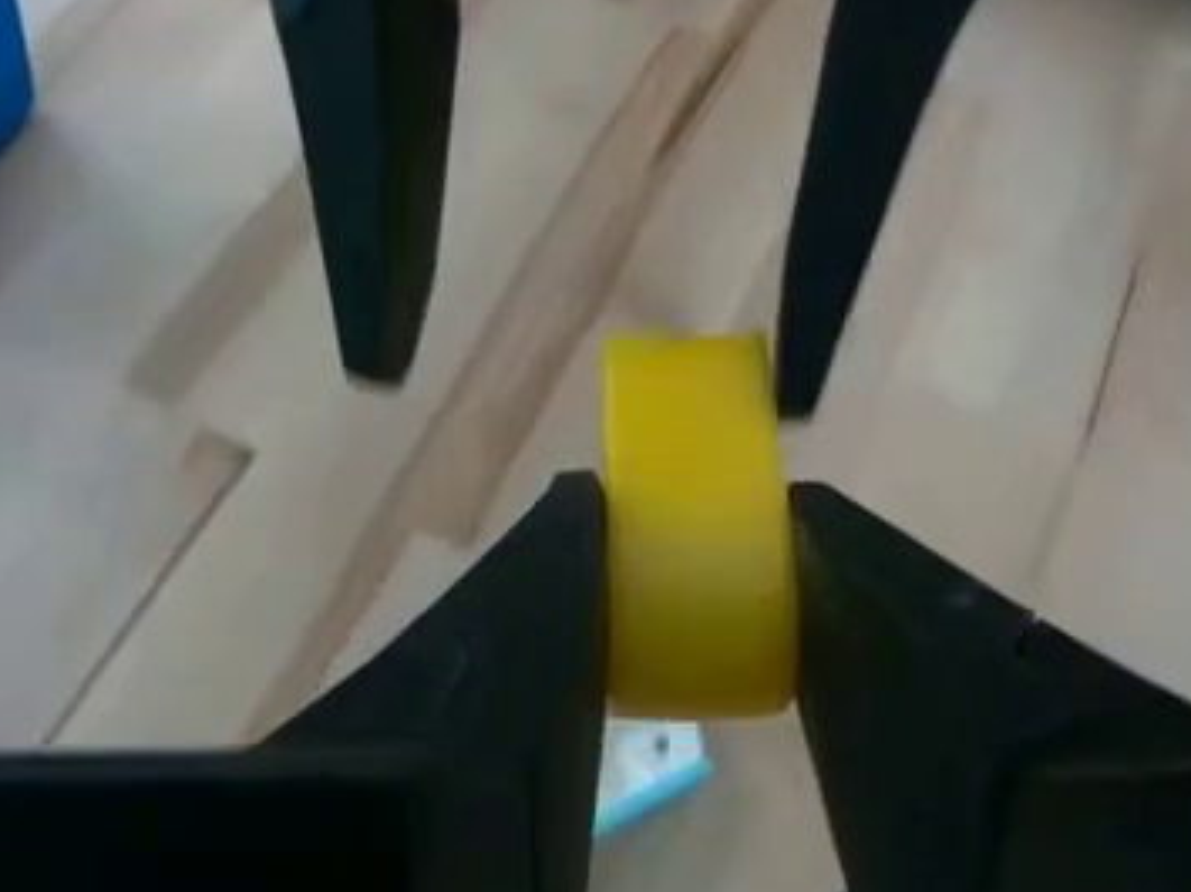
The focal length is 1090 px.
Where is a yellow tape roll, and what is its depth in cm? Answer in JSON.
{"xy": [698, 523], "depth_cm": 10.1}
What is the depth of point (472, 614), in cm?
7.6
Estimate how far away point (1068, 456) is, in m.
0.28
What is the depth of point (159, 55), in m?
0.34
